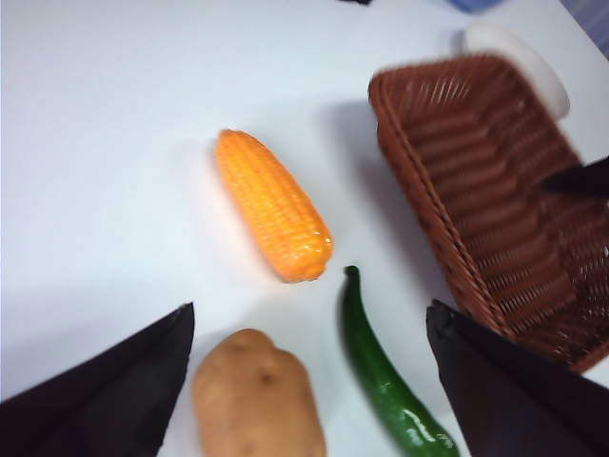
<question>Estimate the camera's range to the point at <216, 253>.
(a) 50 centimeters (b) 77 centimeters (c) 33 centimeters</question>
<answer>(c) 33 centimeters</answer>
<question>i need the depth for the point at <175, 90>
(a) 11 centimeters (b) 20 centimeters (c) 72 centimeters (d) 38 centimeters</question>
<answer>(d) 38 centimeters</answer>
<question>The point at <435, 308> is it farther from camera than the point at <270, 191>?
(a) No (b) Yes</question>
<answer>(a) No</answer>
<question>How far away does the point at <588, 39> sit from the point where this was shot?
(a) 198 centimeters (b) 95 centimeters (c) 46 centimeters (d) 22 centimeters</question>
<answer>(b) 95 centimeters</answer>
<question>Depth estimate for the point at <370, 362>, please.
(a) 30 centimeters (b) 20 centimeters</question>
<answer>(a) 30 centimeters</answer>
<question>Less than 20 centimeters from the camera: is that where the point at <413, 160> is?
(a) No (b) Yes</question>
<answer>(a) No</answer>
